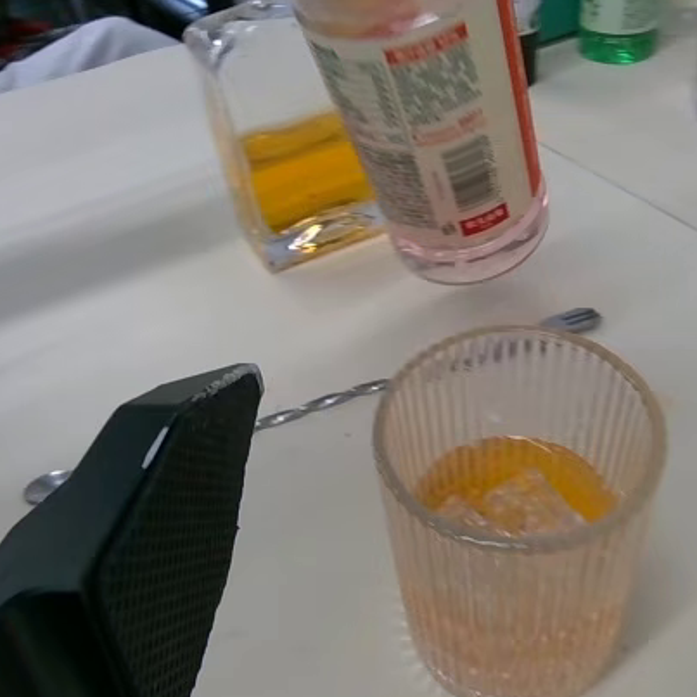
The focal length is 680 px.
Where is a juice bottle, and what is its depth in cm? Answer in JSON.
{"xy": [402, 2], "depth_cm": 18.6}
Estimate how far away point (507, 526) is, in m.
0.192
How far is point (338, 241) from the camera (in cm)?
37.5
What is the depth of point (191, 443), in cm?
7.5
